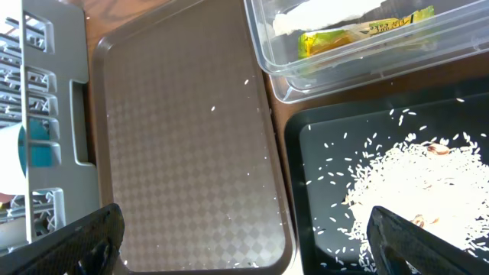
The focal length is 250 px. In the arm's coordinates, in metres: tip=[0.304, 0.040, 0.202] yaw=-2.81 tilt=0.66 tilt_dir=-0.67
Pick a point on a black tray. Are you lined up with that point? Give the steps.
Black tray: pixel (451, 117)
Where the gripper would land if it went straight down: (312, 186)
Error right in the image ≈ 0.134 m
Error up in the image ≈ 0.072 m
Image right, in the arm's axes = (cos(yaw), sin(yaw)) = (cos(-2.81), sin(-2.81)) = (-0.946, -0.326)
Image up, in the arm's axes = (-sin(yaw), cos(yaw)) = (0.326, -0.946)
Move = error right · image right + error up · image up = 0.134 · (-0.946, -0.326) + 0.072 · (0.326, -0.946) = (-0.103, -0.112) m
Target = tip + move = (0.304, 0.040) + (-0.103, -0.112) = (0.201, -0.072) m
Length of the move = √((-0.103)² + (-0.112)²) = 0.152 m
Lined up (within 0.02 m)? 0.152 ≥ 0.02, so no
